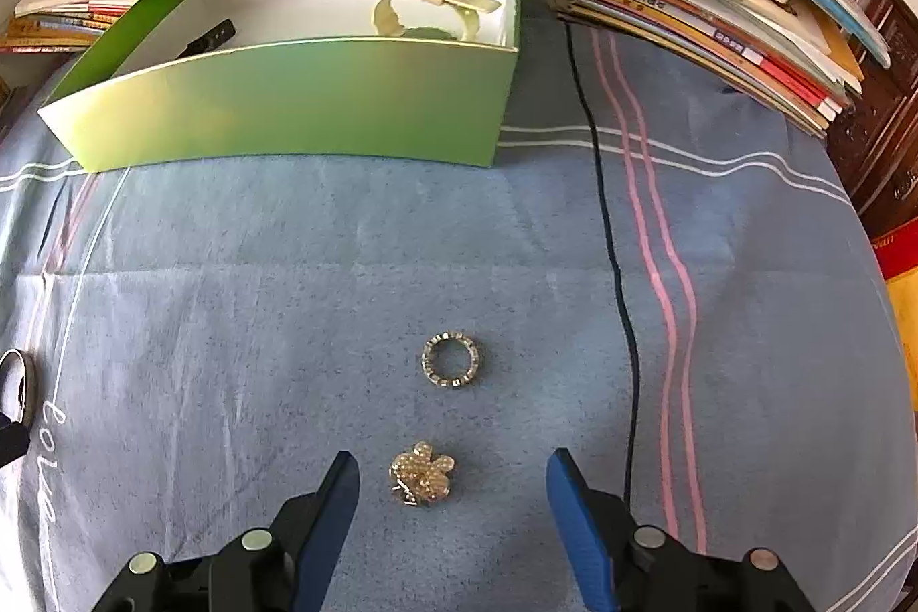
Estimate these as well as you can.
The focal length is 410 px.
Would you mind estimating how wide the pearl flower brooch at (422,473) is in meters? Reply in plain English.
The pearl flower brooch at (422,473): about 0.022 metres.
Camera-to-green box at (300,99) range in meters? Reply in plain English.
Somewhere near 0.149 metres.
